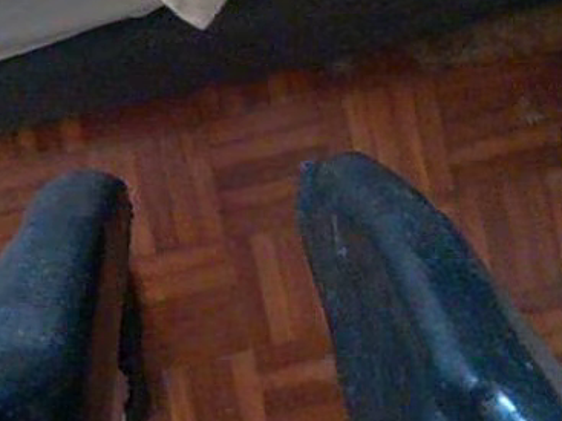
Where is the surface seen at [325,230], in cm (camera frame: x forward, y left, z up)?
(9.0, -0.6, -0.3)

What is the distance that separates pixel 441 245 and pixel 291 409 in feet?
2.176

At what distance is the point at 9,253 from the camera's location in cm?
6.5

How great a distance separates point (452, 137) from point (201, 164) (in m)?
0.280

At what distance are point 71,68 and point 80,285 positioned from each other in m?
0.423

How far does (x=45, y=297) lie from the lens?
0.059 m

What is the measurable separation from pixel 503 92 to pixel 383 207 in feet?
2.250

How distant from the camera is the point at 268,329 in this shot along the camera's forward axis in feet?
2.252

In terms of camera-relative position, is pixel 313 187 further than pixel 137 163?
No

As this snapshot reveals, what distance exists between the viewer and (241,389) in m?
0.686

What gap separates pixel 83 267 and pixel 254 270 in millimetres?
622

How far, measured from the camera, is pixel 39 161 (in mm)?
645

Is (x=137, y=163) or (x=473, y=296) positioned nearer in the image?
(x=473, y=296)

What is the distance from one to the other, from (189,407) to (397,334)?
661 mm

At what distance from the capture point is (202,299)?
2.222 feet

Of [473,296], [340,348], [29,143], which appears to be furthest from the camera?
[29,143]

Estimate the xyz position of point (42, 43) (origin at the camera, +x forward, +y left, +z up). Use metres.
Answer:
(0.398, 0.159, 0.112)

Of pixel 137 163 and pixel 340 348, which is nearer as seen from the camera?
pixel 340 348

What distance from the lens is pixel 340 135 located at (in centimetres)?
68.9

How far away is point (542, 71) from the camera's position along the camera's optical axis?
2.321 feet

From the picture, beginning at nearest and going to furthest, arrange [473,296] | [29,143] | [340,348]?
1. [473,296]
2. [340,348]
3. [29,143]

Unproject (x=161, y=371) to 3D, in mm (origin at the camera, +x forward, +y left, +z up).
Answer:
(676, 134, -181)

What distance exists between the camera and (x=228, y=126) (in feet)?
2.204
